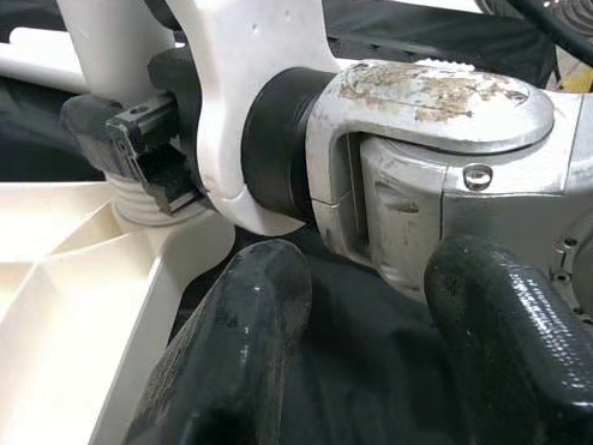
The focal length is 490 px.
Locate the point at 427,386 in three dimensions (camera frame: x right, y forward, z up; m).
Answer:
(0.061, 0.222, -0.076)

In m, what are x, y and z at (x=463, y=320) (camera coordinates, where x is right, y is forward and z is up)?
(0.028, 0.079, -0.016)

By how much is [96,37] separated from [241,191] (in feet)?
0.224

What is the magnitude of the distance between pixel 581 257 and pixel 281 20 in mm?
98

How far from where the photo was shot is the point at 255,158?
0.139 meters

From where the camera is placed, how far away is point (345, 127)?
11.6 centimetres

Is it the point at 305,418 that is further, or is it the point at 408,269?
the point at 305,418

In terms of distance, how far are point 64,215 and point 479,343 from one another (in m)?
0.226

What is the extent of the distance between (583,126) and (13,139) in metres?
0.360

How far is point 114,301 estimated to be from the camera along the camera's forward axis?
0.229 meters

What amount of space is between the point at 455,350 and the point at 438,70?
69mm

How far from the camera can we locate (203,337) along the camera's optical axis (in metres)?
0.065

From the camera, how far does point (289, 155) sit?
0.131 m

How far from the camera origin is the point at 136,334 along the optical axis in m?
0.189

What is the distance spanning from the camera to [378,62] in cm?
12.7

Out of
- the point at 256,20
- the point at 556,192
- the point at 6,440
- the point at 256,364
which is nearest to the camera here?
the point at 256,364

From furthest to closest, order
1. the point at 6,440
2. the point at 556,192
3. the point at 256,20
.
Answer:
the point at 6,440, the point at 256,20, the point at 556,192

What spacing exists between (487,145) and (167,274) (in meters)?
0.156

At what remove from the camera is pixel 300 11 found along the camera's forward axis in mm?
141

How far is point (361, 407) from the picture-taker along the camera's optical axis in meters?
0.216

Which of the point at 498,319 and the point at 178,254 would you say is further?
the point at 178,254

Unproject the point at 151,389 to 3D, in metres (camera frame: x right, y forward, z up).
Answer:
(-0.019, 0.064, -0.022)

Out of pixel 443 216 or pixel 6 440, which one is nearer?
pixel 443 216
